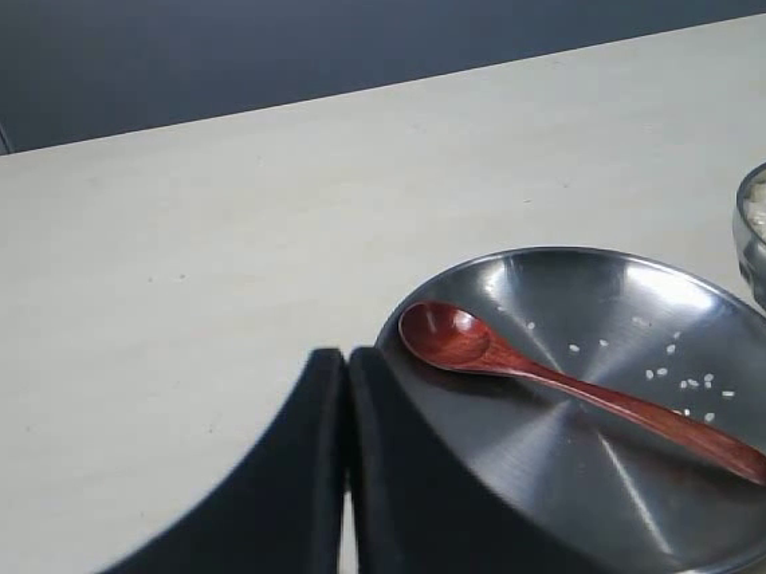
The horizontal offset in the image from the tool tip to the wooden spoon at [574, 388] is 11 cm to the right.
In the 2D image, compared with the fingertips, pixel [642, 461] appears lower.
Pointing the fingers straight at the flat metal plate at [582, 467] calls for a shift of 11 cm to the right and 13 cm down.
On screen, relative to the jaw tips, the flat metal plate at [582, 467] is lower.
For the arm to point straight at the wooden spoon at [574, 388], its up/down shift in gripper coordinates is 11 cm down.
